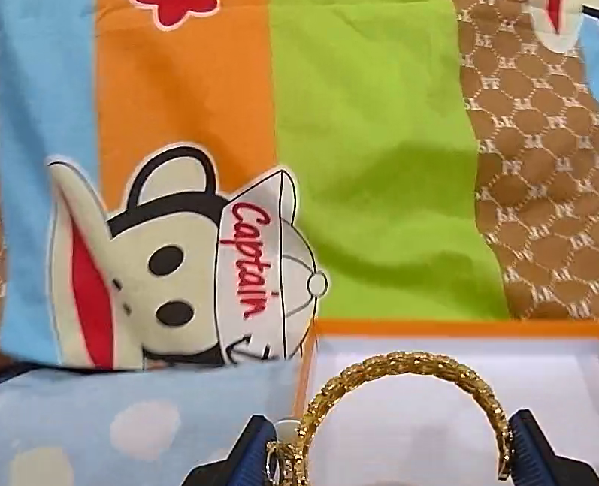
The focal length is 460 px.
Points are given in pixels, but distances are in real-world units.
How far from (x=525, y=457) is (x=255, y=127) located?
0.284 meters

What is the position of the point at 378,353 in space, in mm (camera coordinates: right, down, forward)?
(50, 71, 288)

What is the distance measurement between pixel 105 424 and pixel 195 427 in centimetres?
6.2

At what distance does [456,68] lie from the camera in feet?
1.090

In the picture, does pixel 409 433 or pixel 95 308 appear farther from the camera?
pixel 95 308

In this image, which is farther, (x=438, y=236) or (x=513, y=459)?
(x=438, y=236)

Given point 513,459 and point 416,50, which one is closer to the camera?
point 513,459

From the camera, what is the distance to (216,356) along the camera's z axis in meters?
0.310

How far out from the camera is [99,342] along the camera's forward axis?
12.74 inches

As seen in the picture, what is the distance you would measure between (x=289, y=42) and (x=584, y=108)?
9.92 inches

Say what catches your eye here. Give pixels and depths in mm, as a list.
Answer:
- light blue spotted sheet (49, 472): 228 mm
- bright striped monkey-print quilt (352, 76): 327 mm

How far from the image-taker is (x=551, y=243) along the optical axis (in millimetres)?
327

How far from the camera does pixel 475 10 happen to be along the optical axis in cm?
32.8

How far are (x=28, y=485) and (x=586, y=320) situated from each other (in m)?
0.397

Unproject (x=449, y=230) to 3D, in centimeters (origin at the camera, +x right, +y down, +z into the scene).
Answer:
(11.1, -1.0, 33.4)

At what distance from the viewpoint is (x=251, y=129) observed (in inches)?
12.82

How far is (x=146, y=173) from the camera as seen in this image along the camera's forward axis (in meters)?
0.312

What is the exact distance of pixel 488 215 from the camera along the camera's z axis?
34.3 cm
